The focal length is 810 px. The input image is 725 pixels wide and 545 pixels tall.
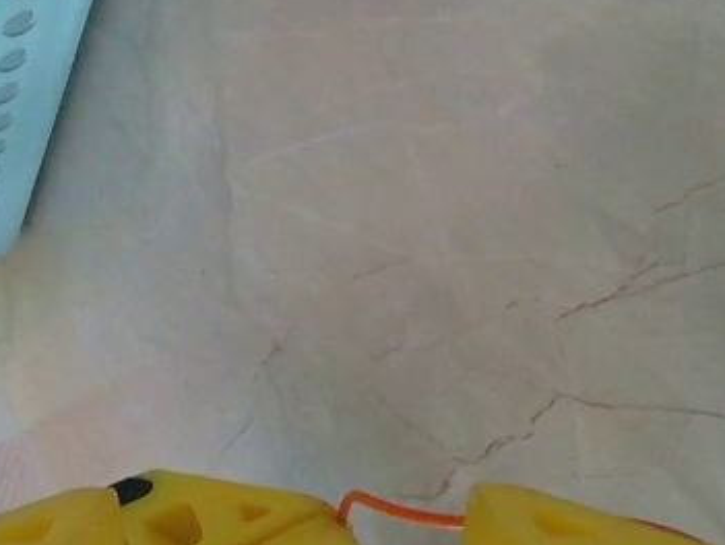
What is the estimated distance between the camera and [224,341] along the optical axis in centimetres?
22.7

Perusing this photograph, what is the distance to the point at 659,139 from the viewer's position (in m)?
0.11

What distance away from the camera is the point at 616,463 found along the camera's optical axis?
141 mm

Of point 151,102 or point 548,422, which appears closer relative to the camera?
point 548,422

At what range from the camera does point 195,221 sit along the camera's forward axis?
0.21m

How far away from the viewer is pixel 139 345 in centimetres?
27.5

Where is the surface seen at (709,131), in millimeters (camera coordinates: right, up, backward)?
(43, 18, -105)

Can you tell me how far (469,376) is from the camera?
6.23 inches

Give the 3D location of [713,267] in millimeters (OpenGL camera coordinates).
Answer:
(46, 1, -113)

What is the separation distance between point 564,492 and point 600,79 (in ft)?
0.25

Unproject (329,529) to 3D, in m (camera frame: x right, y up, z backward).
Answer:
(-0.006, -0.045, -0.146)

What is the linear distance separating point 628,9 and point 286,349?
123mm

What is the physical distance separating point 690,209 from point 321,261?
83 mm

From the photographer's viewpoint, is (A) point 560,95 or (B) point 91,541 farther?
(A) point 560,95

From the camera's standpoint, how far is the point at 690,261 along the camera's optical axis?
11.5 cm

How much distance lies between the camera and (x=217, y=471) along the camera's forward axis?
269 mm

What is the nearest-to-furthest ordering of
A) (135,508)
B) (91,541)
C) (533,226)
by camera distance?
(91,541), (533,226), (135,508)

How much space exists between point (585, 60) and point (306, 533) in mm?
89

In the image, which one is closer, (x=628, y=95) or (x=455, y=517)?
(x=628, y=95)

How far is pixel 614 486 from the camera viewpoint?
0.471 feet

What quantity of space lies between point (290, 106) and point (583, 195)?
6.5cm

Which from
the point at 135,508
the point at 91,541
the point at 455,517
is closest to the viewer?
the point at 91,541

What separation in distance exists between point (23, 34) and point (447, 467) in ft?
0.45
